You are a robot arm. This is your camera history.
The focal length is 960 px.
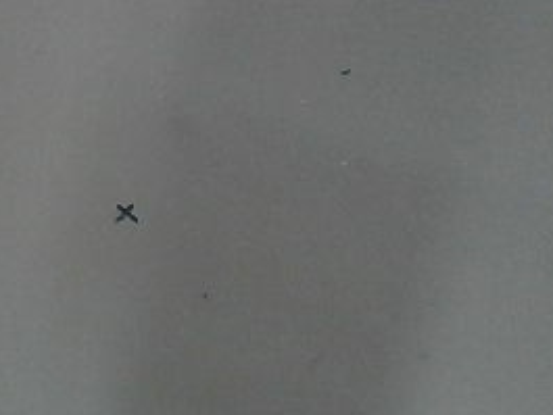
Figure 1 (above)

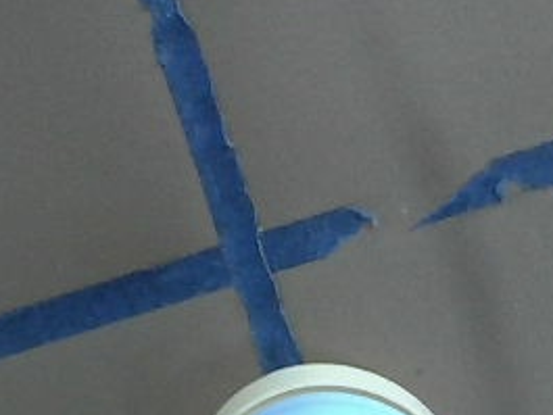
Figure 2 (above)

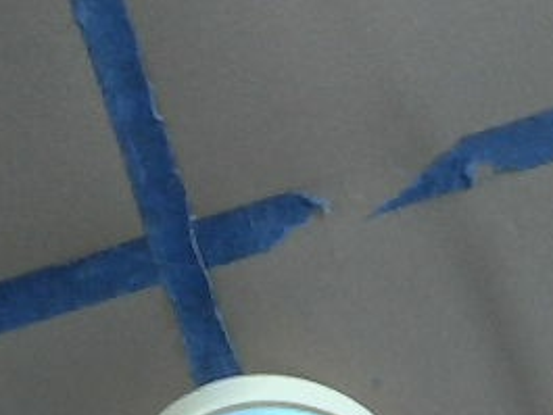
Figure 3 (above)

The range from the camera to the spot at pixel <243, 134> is 7.5 inches.
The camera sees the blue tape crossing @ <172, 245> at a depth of 7.6 inches.
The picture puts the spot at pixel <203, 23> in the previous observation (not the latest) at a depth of 8.7 inches.
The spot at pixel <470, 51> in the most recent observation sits 7.6 inches from the camera.
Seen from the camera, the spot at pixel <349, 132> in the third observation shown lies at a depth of 7.6 inches.
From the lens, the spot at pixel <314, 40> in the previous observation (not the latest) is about 8.7 inches away.
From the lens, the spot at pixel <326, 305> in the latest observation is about 7.7 inches away.
